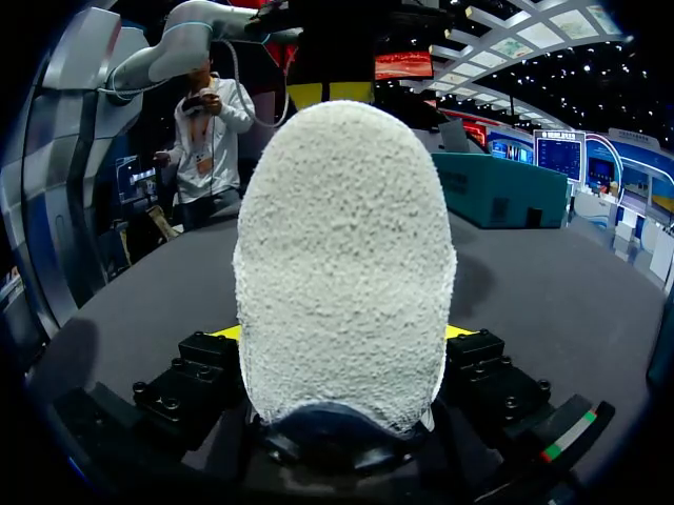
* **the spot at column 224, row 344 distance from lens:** 0.069 metres.
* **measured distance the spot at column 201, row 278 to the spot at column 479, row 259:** 0.348 metres.
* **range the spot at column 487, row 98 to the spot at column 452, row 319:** 7.565 metres.
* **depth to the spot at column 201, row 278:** 0.227 metres.
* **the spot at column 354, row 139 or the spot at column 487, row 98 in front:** The spot at column 354, row 139.
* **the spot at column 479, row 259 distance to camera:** 0.250 metres.
